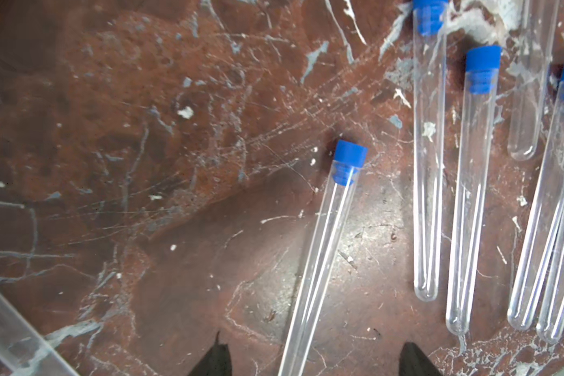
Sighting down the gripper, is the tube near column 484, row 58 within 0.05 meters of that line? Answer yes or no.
no
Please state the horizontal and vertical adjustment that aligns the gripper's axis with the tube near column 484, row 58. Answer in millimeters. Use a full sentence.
To center the tube near column 484, row 58 on the tool axis, the gripper moves 85 millimeters right and 87 millimeters up.
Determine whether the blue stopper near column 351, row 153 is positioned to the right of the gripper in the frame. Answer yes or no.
yes
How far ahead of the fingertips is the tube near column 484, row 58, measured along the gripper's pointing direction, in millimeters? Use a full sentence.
The tube near column 484, row 58 lies ahead of the gripper tips, along the gripper axis, by 90 millimeters.
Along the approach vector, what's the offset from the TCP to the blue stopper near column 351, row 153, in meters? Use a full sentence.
Looking down the gripper's axis, the fingertips are behind the blue stopper near column 351, row 153 by 0.068 meters.
